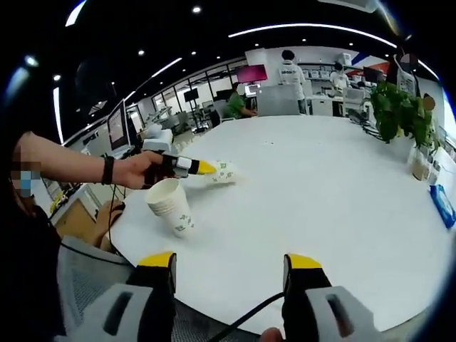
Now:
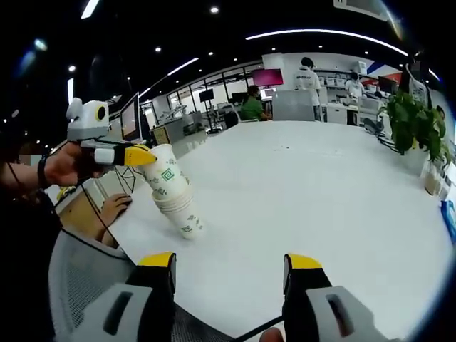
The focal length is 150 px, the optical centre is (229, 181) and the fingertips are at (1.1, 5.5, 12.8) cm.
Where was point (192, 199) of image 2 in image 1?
[184, 199]
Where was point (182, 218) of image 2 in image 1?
[175, 218]
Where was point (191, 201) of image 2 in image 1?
[183, 201]
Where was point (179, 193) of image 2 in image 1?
[171, 194]
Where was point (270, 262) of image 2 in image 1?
[264, 257]
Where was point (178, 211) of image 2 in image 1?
[171, 212]
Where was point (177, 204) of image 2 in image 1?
[170, 205]
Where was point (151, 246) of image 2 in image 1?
[147, 247]
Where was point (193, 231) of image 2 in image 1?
[186, 230]
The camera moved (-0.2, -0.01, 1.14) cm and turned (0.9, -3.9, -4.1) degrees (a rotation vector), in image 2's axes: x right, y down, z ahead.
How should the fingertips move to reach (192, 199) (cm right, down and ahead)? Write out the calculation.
Match in image 1: (184, 199)
Lens distortion: small
Without the rotation = (184, 199) rotated by (-0.9, 3.9, 4.1) degrees = (194, 198)
Shift in x = 194 - 192 = 2 px, too small to triangulate
Depth by eye ≈ 25.2 cm
Right of the camera ≈ -6.4 cm
Down from the camera ≈ 3.2 cm
From the fingertips = (right, down, depth) - fingertips = (-6.4, 3.2, 25.2) - (1.1, 5.5, 12.8) = (-7.5, -2.3, 12.4) cm
Would closing now pinch that exact spot? no
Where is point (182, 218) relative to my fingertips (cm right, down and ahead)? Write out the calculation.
Match in image 1: (175, 218)
Lens distortion: small
Without the rotation = (175, 218) rotated by (-0.9, 3.9, 4.1) degrees = (184, 216)
Shift in x = 184 - 182 = 2 px, too small to triangulate
Depth by eye ≈ 24.6 cm
Right of the camera ≈ -8.2 cm
Down from the camera ≈ 6.4 cm
From the fingertips = (right, down, depth) - fingertips = (-8.2, 6.4, 24.6) - (1.1, 5.5, 12.8) = (-9.3, 0.9, 11.8) cm
Would closing now pinch that exact spot? no
